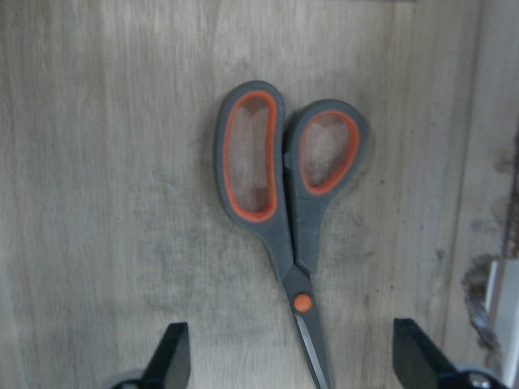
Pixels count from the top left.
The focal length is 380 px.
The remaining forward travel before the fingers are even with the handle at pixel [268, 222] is 36 millimeters.
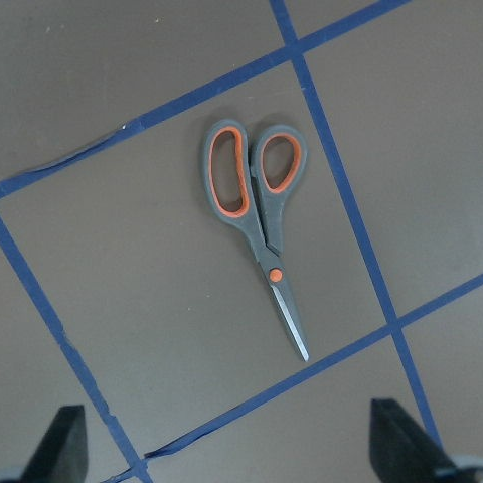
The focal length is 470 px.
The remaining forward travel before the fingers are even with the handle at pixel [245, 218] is 182 millimeters.
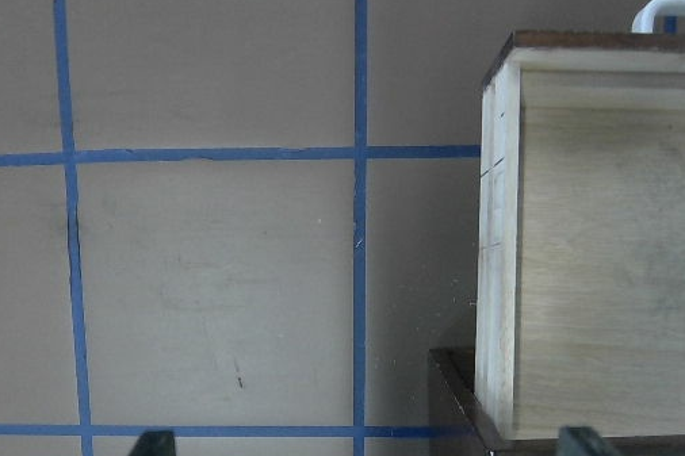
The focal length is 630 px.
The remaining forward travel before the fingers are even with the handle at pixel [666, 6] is 246 millimeters.
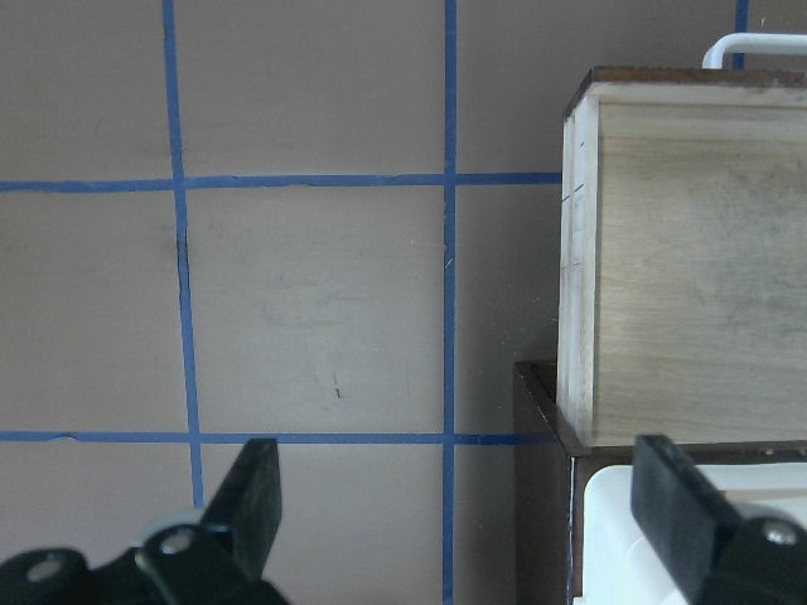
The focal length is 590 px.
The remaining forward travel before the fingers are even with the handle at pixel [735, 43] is 248 millimeters.
